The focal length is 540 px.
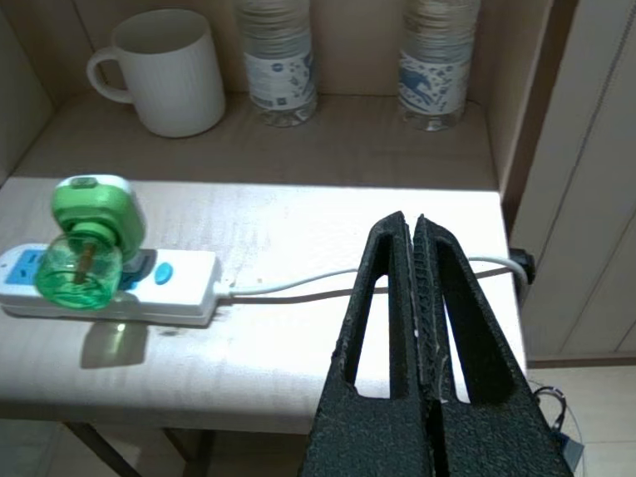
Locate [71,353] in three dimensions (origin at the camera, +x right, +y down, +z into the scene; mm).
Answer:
(-174, 82, 390)

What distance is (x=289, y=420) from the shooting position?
35.8cm

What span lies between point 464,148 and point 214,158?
0.773 ft

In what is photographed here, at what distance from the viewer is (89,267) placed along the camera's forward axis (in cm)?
32.9

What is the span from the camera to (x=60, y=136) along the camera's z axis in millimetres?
564

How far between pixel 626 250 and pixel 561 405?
1.304 ft

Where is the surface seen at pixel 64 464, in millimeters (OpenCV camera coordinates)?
(-503, 450, 1086)

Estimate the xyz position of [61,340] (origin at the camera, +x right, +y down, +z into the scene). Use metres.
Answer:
(-0.184, 0.073, 0.396)

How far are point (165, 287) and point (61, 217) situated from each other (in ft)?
0.272

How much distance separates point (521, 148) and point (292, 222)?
0.636 ft

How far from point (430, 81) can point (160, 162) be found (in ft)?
0.861

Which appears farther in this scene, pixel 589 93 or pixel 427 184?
pixel 589 93

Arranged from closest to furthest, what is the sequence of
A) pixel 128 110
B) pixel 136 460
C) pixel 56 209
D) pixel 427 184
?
pixel 56 209 → pixel 427 184 → pixel 128 110 → pixel 136 460

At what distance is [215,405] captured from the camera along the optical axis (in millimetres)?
366

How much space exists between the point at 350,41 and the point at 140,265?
0.305 metres

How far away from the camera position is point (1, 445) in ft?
3.665

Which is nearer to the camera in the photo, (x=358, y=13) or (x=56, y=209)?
(x=56, y=209)

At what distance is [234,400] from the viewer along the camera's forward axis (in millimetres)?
363

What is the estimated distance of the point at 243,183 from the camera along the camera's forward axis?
491 mm

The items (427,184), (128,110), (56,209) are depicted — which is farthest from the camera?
(128,110)

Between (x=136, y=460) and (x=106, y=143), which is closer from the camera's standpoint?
(x=106, y=143)

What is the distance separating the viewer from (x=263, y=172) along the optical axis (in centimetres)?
49.9

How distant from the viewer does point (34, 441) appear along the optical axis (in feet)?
3.676
